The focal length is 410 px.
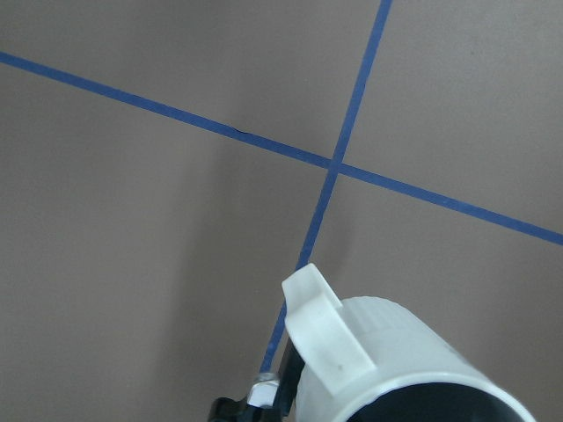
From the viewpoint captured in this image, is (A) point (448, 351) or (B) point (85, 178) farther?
(B) point (85, 178)

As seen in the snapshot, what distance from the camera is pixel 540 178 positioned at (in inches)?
15.02

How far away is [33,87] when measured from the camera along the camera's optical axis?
15.71 inches

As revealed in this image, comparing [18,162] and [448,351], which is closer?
[448,351]

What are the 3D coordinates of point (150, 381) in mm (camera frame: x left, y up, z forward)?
(131, -168, 407)

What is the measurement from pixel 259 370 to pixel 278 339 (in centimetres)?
3.6

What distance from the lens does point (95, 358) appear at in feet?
1.34

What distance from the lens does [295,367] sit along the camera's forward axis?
0.666ft

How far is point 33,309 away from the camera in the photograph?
409 mm

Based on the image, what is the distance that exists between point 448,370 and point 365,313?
0.05 m

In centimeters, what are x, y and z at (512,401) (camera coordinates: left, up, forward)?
(-10.2, -8.4, 18.1)

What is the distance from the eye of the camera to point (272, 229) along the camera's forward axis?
1.296ft

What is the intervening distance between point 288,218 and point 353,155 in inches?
3.40

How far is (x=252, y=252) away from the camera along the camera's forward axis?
0.40 metres

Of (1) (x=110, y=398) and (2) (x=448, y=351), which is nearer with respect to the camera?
(2) (x=448, y=351)

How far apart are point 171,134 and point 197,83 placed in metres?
0.06

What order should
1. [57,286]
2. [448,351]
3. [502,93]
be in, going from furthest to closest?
1. [57,286]
2. [502,93]
3. [448,351]

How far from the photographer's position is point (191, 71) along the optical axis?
392 mm

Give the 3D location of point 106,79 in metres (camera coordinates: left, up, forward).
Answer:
(0.170, 0.130, 0.396)

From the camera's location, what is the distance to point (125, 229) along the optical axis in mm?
402

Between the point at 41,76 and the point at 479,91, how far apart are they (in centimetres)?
42.0

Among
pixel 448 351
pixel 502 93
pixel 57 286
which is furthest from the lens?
pixel 57 286

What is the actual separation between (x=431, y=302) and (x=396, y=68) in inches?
8.85
